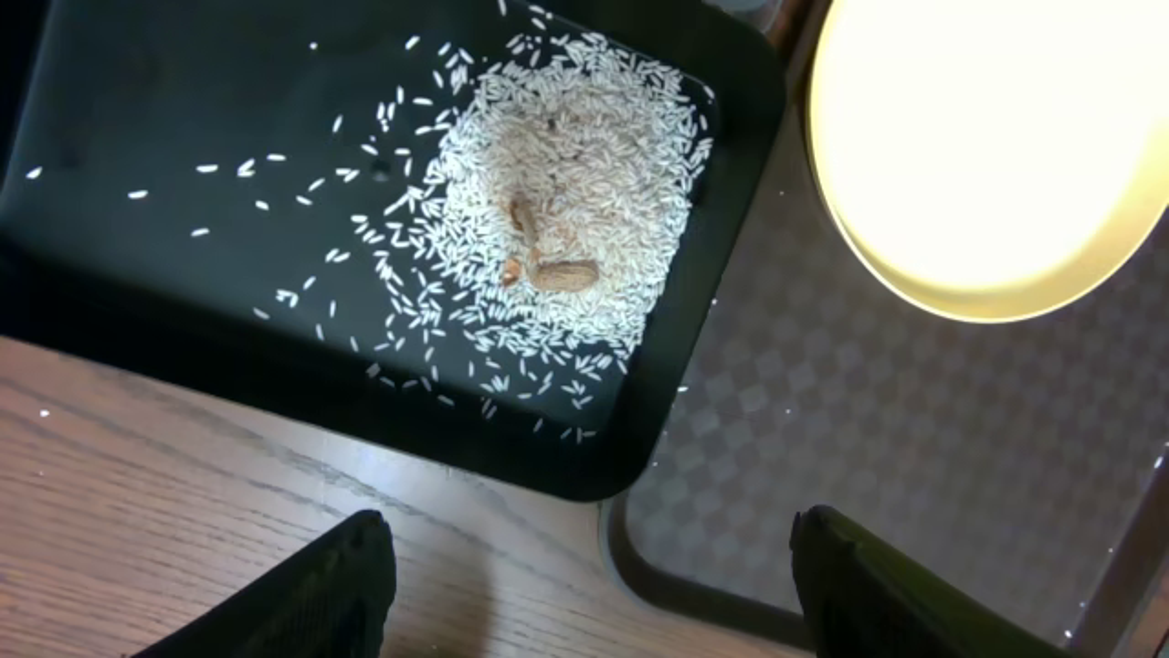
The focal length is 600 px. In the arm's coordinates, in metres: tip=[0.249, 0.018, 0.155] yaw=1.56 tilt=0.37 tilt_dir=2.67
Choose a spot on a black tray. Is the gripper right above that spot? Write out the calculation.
Black tray: at (183, 238)
Where the gripper would land: (522, 359)
Gap right in the picture ≈ -0.131 m
Gap up in the picture ≈ 0.050 m
Picture right, in the arm's axes = (cos(yaw), sin(yaw)) = (cos(1.56), sin(1.56)) = (0.011, 1.000)
Picture up, in the arm's axes = (-sin(yaw), cos(yaw)) = (-1.000, 0.011)
Move = gap right * picture right + gap up * picture up = -0.131 * (0.011, 1.000) + 0.050 * (-1.000, 0.011) = (-0.051, -0.130) m
Target = tip + move = (0.249, 0.018) + (-0.051, -0.130) = (0.198, -0.112) m
Length of the move = sqrt((-0.051)^2 + (-0.130)^2) = 0.140 m
Lined up (within 0.02 m)? 0.140 >= 0.02, so no
